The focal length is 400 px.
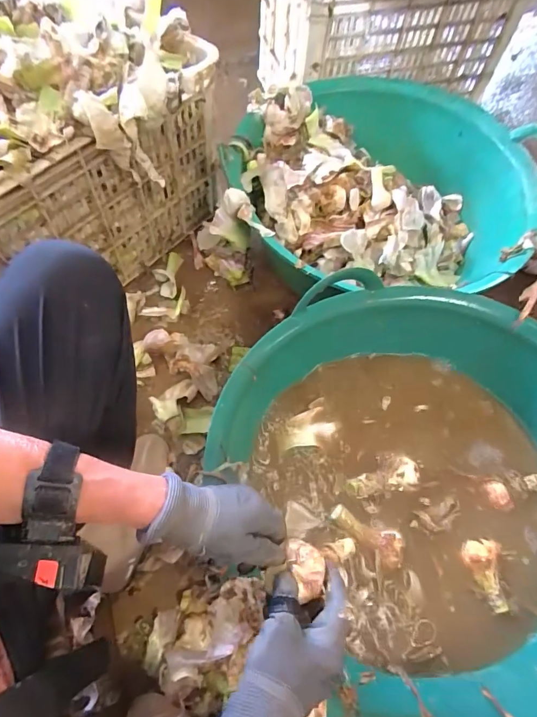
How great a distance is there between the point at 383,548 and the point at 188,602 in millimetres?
283

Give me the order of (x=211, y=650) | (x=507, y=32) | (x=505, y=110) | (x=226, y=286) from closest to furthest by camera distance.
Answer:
(x=211, y=650)
(x=226, y=286)
(x=507, y=32)
(x=505, y=110)

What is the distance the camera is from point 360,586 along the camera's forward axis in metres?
0.507

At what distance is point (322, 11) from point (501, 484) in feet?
3.084

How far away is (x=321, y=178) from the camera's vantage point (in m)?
0.792

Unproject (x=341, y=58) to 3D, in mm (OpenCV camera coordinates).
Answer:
(161, -670, 957)

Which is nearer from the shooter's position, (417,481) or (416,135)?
(417,481)

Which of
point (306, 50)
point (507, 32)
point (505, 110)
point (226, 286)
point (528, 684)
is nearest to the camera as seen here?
point (528, 684)

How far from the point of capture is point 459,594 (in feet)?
1.671

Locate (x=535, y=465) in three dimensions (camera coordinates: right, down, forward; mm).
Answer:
(399, 164, 603)

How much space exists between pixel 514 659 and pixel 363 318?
475 mm

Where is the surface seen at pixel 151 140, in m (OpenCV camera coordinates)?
(-0.199, -0.362, 0.689)

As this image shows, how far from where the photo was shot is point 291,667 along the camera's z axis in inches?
10.22

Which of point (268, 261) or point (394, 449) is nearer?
point (394, 449)

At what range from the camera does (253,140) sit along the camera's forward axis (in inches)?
32.27

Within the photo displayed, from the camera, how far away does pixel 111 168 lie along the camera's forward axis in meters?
0.646

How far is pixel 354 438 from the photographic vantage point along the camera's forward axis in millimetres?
591

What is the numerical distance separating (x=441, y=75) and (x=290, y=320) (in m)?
0.906

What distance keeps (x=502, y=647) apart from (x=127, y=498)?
511 millimetres

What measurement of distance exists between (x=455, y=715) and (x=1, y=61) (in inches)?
37.03

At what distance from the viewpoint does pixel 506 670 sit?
0.459 metres

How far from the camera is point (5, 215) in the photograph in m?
0.536

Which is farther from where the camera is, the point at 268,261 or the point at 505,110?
the point at 505,110
